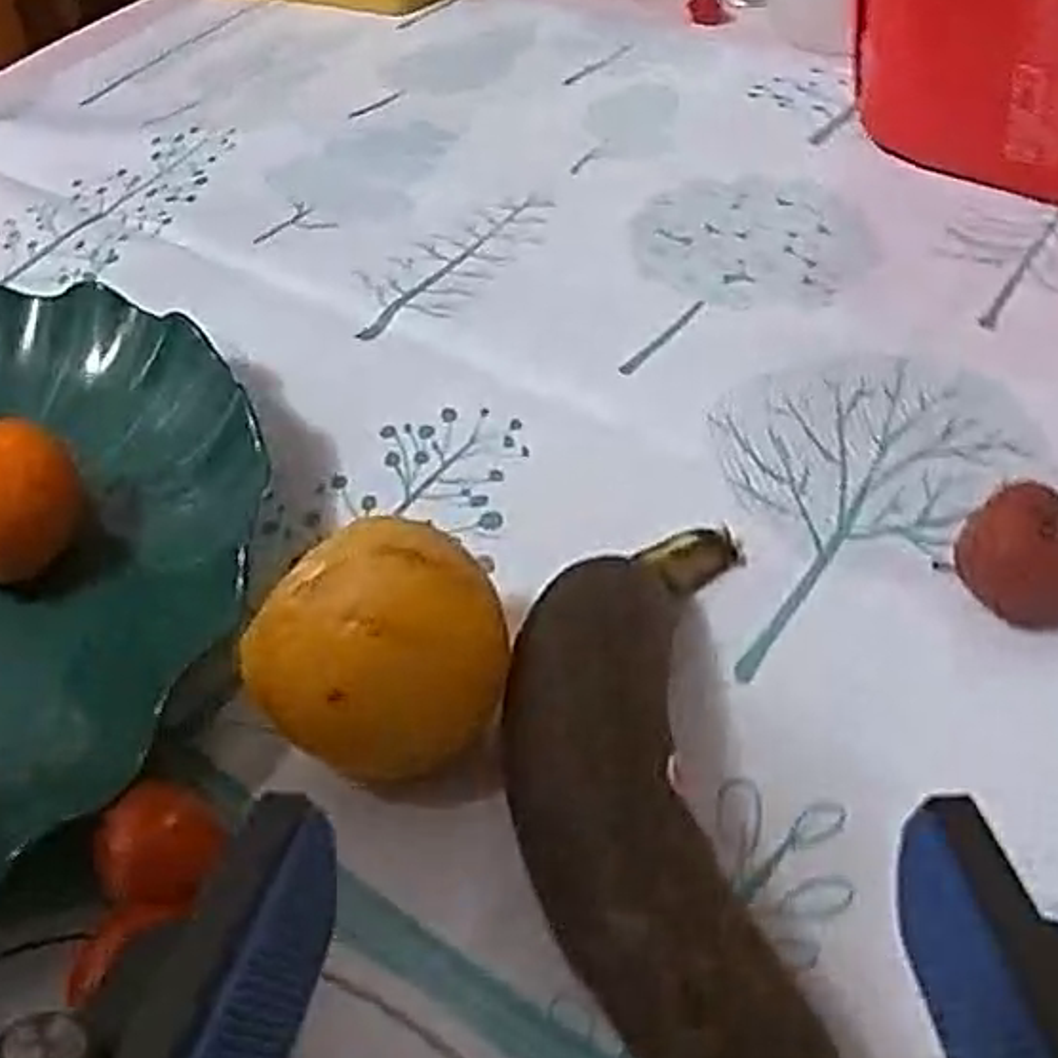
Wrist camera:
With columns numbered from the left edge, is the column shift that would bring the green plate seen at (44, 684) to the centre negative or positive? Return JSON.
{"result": "positive"}
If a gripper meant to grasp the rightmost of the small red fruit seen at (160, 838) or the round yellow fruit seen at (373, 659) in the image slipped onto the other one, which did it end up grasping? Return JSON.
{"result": "the small red fruit"}
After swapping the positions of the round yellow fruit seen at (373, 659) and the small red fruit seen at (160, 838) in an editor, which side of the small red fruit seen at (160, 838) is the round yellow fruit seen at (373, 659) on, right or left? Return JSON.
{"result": "left"}
